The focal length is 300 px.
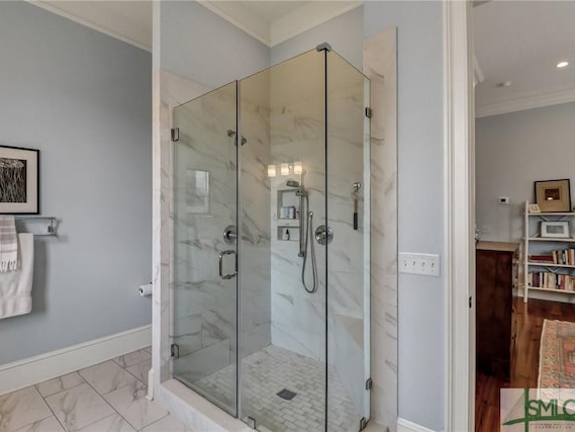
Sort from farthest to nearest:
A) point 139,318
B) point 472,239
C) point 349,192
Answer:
1. point 139,318
2. point 349,192
3. point 472,239

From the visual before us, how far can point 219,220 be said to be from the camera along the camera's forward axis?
2218 millimetres

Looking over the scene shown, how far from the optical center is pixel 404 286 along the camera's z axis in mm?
1601

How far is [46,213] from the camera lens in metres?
2.30

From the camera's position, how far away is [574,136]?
439cm

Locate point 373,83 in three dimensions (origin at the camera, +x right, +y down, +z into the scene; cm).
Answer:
(48, -74, 170)

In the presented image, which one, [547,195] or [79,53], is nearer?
[79,53]

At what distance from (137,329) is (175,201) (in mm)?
1460

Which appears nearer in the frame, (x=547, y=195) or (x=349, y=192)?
(x=349, y=192)

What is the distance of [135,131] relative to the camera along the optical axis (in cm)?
283

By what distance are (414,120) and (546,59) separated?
11.3 feet

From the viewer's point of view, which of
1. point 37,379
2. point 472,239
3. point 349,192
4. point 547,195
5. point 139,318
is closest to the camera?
point 472,239

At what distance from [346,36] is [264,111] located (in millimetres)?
921

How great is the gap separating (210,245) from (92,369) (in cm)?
146

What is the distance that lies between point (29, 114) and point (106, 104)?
57cm

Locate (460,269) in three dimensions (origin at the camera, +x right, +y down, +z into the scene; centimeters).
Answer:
(80, 25, 142)

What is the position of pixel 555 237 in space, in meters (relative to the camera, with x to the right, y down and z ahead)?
(3.91, 0.31, 4.50)

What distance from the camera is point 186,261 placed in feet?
7.33

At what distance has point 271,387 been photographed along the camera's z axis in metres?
2.02

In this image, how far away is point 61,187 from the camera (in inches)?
93.2

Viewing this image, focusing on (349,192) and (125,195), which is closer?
(349,192)

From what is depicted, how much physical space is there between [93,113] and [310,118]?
1.89 metres

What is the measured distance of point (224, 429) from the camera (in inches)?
64.1
